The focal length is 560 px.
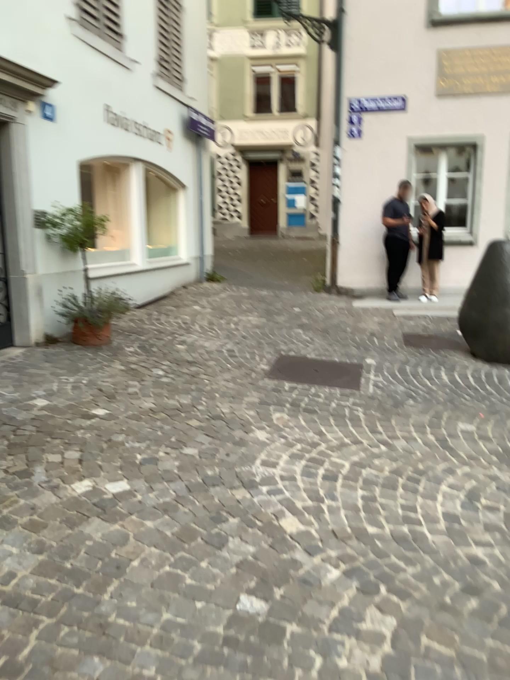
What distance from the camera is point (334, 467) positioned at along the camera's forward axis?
3.25 metres

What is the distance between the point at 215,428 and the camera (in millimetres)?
3684

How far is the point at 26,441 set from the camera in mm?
3213

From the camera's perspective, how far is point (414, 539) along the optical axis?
2623 mm

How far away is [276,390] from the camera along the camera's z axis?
4.56 m

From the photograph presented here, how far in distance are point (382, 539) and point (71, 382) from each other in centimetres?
273

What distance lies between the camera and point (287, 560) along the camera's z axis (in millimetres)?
2338

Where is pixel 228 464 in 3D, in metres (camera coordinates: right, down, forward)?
(-0.16, 0.71, 3.15)

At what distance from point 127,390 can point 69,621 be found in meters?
2.45

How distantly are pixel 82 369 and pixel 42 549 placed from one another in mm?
2603

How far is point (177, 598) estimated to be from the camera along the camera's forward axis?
2.06m

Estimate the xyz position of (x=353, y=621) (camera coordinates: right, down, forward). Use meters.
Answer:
(0.35, 1.03, 2.03)

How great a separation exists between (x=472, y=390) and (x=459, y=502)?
2089 millimetres

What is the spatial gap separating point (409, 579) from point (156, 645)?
1074 millimetres

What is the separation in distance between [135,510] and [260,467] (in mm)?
817

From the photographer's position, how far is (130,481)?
2848mm

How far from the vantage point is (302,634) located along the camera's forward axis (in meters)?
1.94

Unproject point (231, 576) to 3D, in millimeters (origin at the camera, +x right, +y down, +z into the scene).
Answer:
(-98, 935, 2201)
